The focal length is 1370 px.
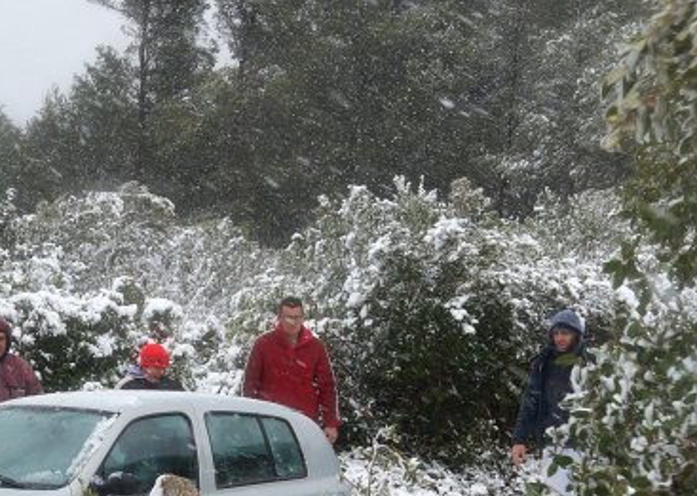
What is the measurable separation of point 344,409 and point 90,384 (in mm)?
2926

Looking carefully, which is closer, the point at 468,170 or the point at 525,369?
the point at 525,369

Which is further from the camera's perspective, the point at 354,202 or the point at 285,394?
the point at 354,202

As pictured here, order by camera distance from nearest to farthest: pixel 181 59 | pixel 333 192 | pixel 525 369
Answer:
pixel 525 369, pixel 333 192, pixel 181 59

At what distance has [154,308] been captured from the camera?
1615 cm

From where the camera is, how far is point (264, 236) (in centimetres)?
3939

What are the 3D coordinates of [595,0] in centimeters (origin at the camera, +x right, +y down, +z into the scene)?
(767, -768, 4436)

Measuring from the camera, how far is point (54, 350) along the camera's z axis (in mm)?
15505

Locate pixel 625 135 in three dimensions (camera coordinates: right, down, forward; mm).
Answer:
(706, -283, 3609)

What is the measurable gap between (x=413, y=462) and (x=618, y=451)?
6.19 m

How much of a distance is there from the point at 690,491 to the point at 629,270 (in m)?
0.60

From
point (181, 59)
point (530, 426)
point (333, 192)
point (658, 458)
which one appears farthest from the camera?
point (181, 59)

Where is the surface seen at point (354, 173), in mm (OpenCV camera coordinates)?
(142, -2075, 38984)

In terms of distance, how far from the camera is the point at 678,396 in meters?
3.74

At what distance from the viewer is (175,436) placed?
818cm

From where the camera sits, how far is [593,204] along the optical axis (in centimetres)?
2580

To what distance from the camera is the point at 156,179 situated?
141 feet

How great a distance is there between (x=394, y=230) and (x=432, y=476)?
2.82 metres

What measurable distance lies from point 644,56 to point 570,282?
13143 millimetres

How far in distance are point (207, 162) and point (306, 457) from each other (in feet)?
109

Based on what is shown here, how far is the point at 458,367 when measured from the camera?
607 inches

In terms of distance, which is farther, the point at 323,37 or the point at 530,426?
the point at 323,37

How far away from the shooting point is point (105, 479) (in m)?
7.60
